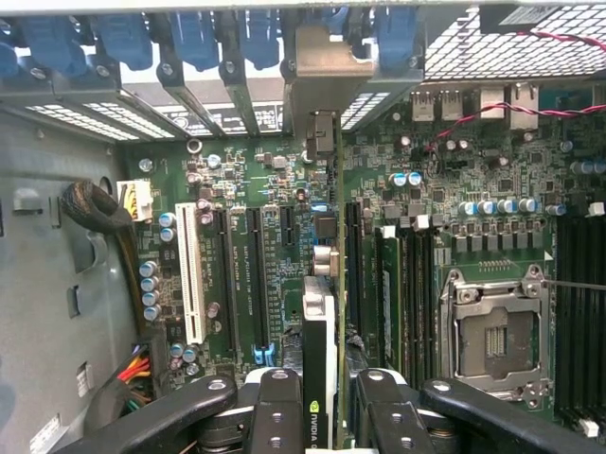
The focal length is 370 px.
Question: Can you see whether the surface at [92, 281] or the surface at [489, 238] is farther from the camera? Tell me briefly.
Answer: Farther: the surface at [489, 238]

Question: Tell me how far into the scene the CPU socket seen at [492, 337] sits, measured from the camera. Measure in inches. Tell me briefly.
Answer: Approximately 9.8 inches.

Question: Can you tell if the surface at [88, 26] is more than 2 inches away from the camera? Answer yes or no.
Answer: yes

Question: Find the depth of the surface at [88, 353]. Measure in inches. Tell me briefly.
Answer: Around 7.3 inches.

Question: Of the two, the surface at [579, 101] and the surface at [254, 93], which is closest to the camera? Answer in a sentence.
Answer: It looks like the surface at [254, 93] is nearer.

